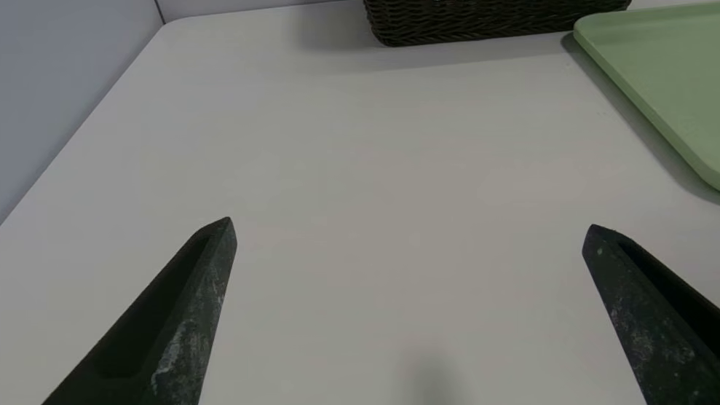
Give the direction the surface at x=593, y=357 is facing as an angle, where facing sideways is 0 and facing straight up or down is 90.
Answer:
90°
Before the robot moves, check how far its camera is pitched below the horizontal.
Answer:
38°
